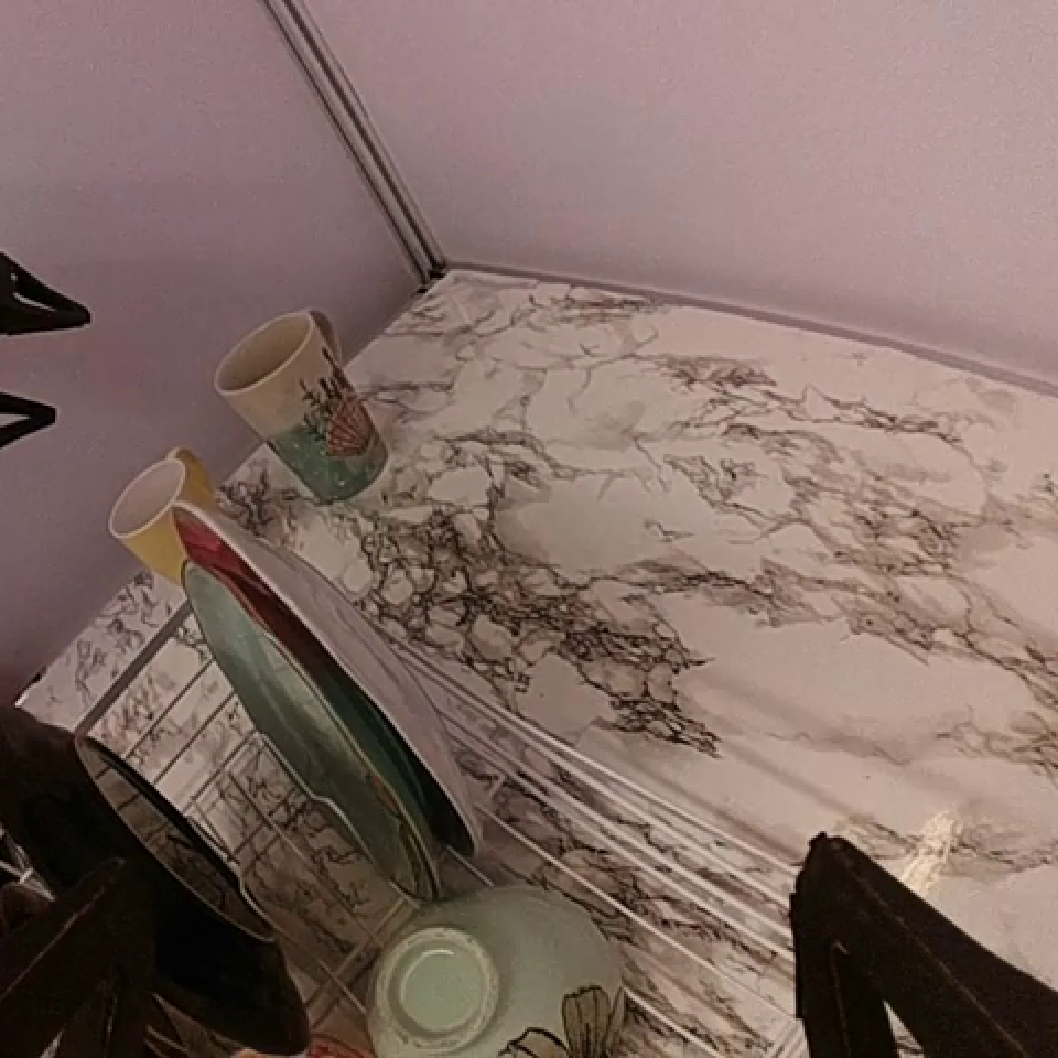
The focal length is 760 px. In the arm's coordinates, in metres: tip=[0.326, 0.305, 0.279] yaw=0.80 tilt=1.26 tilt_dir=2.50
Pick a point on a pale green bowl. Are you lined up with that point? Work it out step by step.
Pale green bowl: at (501, 970)
Where the gripper would land, going straight down: (706, 1037)
Offset right in the picture ≈ -0.067 m
Offset up in the picture ≈ 0.031 m
Picture right, in the arm's axes = (cos(yaw), sin(yaw)) = (cos(0.80), sin(0.80)) = (0.697, 0.717)
Picture up, in the arm's axes = (-sin(yaw), cos(yaw)) = (-0.717, 0.697)
Move = offset right × picture right + offset up × picture up = -0.067 × (0.697, 0.717) + 0.031 × (-0.717, 0.697) = (-0.069, -0.026) m
Target = tip + move = (0.326, 0.305) + (-0.069, -0.026) = (0.257, 0.279) m
Distance to move = √((-0.069)² + (-0.026)²) = 0.074 m
Lined up (within 0.02 m)? 0.074 ≥ 0.02, so no
